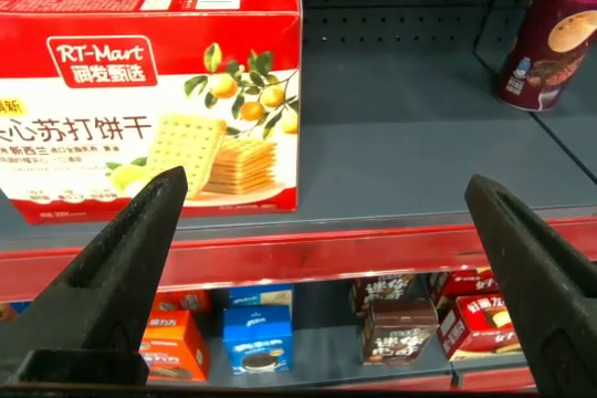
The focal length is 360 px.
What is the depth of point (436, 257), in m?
0.274
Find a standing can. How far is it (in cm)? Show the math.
Pixel: (546, 50)
Edges: (520, 30), (581, 61)
Size in the image = √((581 − 520)² + (61 − 30)²) = 68 px
True size ≈ 6.4 cm
Depth = focal length × true size / size in the image = 360 × 6.4 / 68 = 33.9 cm
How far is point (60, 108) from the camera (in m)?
0.194
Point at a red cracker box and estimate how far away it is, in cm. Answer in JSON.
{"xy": [125, 105], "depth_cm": 19.6}
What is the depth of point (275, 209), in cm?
26.3
